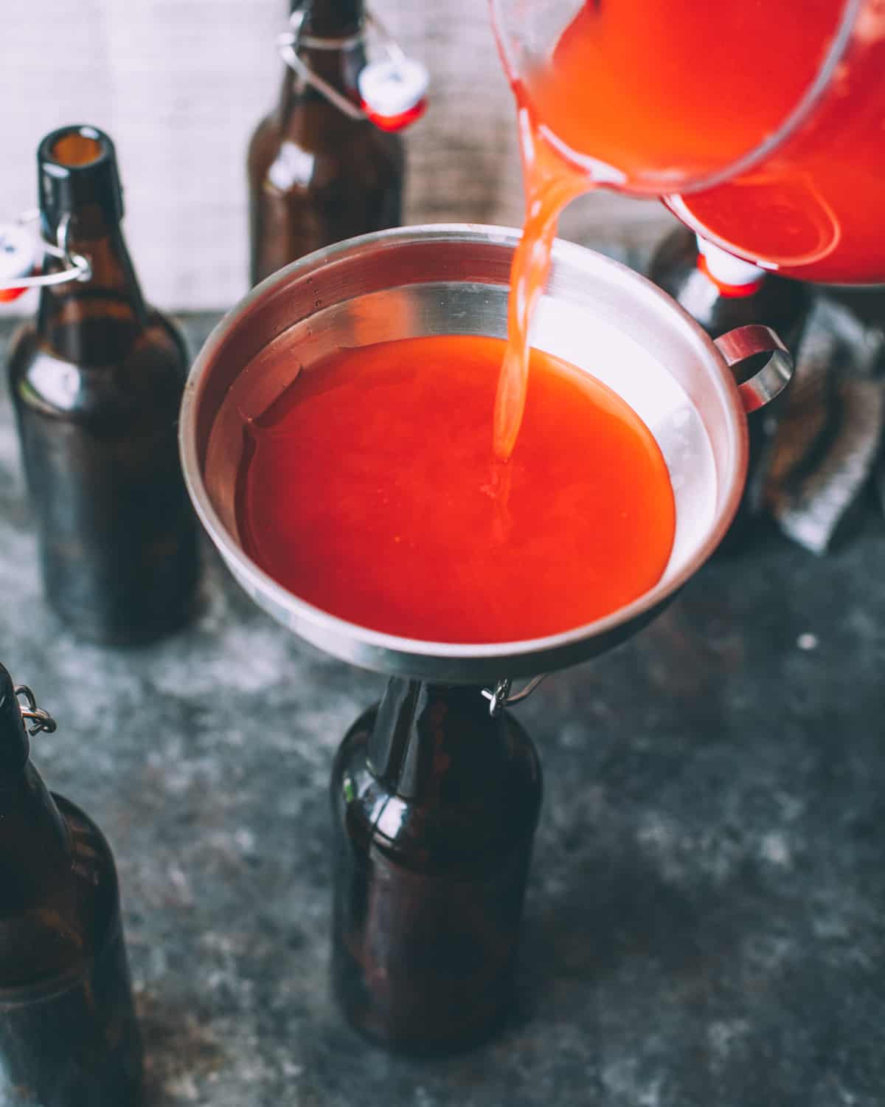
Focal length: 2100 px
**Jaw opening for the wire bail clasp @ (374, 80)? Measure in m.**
It's about 0.035 metres across.

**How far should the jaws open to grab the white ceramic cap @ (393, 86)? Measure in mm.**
Close to 27 millimetres.

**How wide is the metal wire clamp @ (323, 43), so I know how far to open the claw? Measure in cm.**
My estimate is 3.7 centimetres.

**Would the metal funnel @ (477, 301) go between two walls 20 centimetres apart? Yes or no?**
Yes.

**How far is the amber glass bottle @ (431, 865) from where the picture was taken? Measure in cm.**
That's 70.6 centimetres.

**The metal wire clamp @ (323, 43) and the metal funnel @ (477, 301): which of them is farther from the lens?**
The metal wire clamp, I'd say.

